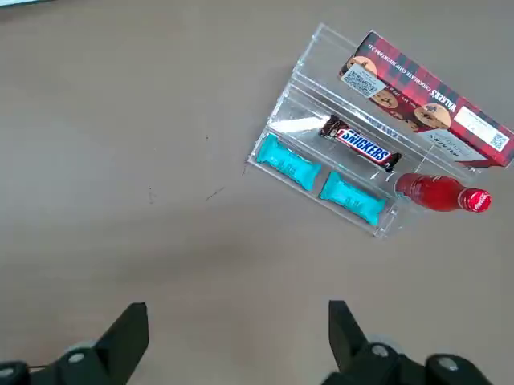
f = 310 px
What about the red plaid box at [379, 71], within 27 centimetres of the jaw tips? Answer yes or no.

no

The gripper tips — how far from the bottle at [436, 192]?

Close to 0.382 metres.

